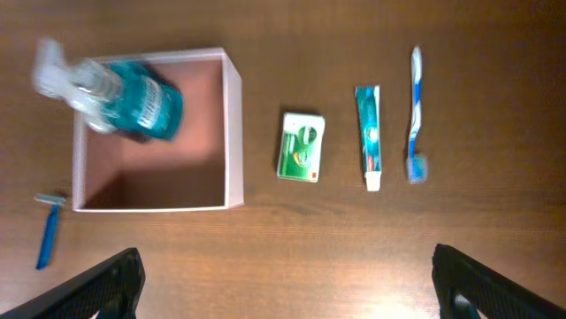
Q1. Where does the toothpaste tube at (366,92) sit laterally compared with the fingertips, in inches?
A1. 4.8 inches to the right.

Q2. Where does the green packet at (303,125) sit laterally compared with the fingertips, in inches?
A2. 1.2 inches to the right.

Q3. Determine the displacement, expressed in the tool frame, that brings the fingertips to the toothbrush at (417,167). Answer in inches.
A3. 7.3 inches to the right; 4.0 inches down; 11.0 inches forward.

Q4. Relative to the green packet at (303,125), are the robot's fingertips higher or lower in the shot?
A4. Lower.

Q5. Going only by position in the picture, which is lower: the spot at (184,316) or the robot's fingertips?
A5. The spot at (184,316).

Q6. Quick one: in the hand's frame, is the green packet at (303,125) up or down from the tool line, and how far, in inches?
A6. 2.0 inches down.

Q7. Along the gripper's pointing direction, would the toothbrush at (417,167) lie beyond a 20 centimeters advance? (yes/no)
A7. Yes.

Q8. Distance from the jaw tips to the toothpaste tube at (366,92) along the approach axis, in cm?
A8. 34.2 centimeters.

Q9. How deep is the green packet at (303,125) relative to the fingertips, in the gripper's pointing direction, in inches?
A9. 12.1 inches.

